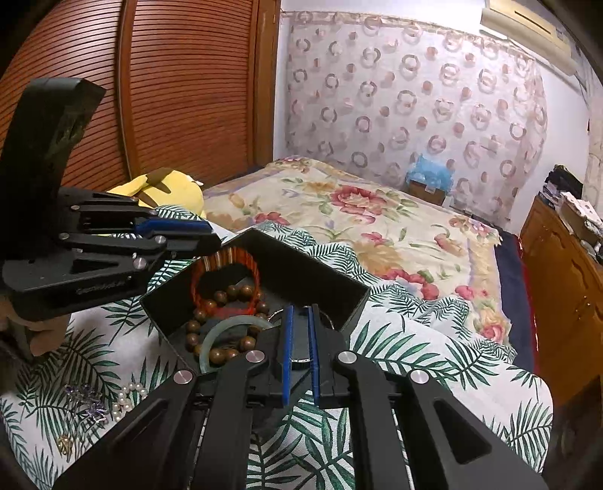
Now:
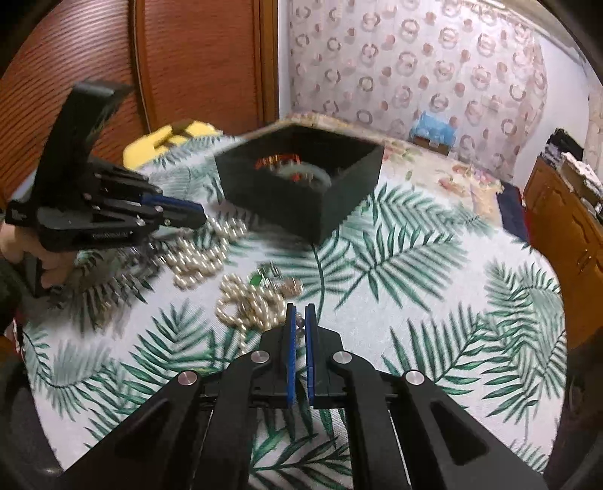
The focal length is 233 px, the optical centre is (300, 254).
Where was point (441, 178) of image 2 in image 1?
[437, 235]
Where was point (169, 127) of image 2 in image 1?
[145, 177]
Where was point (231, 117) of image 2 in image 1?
[219, 158]
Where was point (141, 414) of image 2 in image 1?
on the gripper
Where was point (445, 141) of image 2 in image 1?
[442, 185]
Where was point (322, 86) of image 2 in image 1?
[317, 125]
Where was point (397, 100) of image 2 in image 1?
[393, 142]
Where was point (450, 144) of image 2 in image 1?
[447, 189]
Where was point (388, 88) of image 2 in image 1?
[385, 129]
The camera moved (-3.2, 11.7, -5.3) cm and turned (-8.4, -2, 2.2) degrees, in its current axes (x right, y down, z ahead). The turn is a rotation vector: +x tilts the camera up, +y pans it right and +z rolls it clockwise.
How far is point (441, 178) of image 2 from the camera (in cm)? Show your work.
Same point in image 1: (437, 235)
Lens distortion: too large to triangulate
Depth ≈ 88.2 cm
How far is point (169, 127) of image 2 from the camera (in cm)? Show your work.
Same point in image 1: (145, 177)
Lens distortion: too large to triangulate
Depth ≈ 58.0 cm
